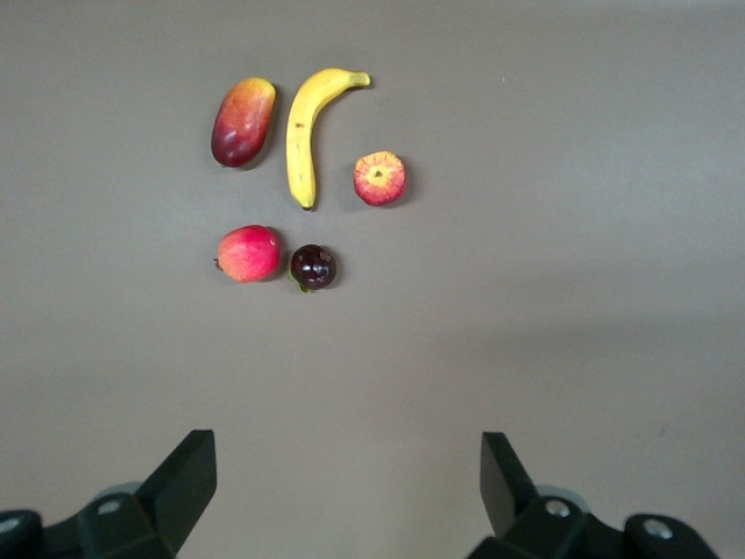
Query: Confirm or deny: the plain red round fruit at (247, 259) is wider than 10 centimeters. Write 1 for yes and 0 for no.
Result: 0
Query: is the dark purple round fruit at (314, 264) over 8 centimeters wide
Write 1 for yes and 0 for no.
Result: 0
Query: What's the distance from my viewpoint to the plain red round fruit at (247, 259)?
Result: 57.6 centimeters from the camera.
Query: How far is the dark purple round fruit at (314, 264) from where the picture was taken?
Result: Its depth is about 58.3 centimeters.
